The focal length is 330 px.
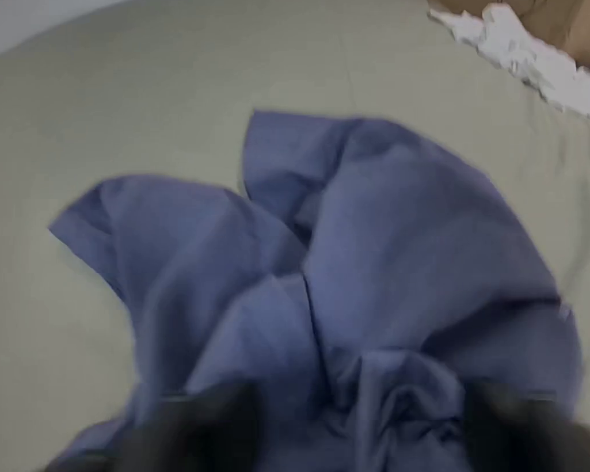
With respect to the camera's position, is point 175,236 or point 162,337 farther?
point 175,236

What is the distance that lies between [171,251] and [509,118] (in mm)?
388

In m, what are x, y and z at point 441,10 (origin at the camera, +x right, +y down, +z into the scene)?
(0.310, -0.530, 0.584)

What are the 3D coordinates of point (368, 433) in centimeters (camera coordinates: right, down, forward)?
(2.9, 8.9, 12.7)

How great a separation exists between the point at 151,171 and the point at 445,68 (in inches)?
15.48

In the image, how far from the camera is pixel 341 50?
0.397m

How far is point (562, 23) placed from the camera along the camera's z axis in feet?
1.177

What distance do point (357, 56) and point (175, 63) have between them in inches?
9.53

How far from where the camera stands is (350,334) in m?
0.152

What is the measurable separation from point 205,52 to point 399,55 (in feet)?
0.885

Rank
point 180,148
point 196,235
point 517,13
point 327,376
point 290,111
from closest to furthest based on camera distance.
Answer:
point 327,376 < point 196,235 < point 180,148 < point 290,111 < point 517,13

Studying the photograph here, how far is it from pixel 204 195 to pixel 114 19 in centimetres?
63.7

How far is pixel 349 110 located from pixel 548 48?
0.438 m

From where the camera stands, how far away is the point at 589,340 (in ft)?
0.547

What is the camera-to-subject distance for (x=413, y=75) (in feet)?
1.189

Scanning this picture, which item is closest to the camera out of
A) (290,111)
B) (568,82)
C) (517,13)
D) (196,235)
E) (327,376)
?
(327,376)

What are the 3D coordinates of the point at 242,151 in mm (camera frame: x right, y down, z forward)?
(-47, -72, 274)

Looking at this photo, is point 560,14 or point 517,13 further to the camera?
point 517,13

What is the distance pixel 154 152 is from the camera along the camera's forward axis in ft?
0.912

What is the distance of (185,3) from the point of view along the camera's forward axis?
0.559m

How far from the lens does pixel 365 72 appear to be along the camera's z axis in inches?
14.16

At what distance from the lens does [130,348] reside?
183 mm

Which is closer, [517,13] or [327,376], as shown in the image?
[327,376]
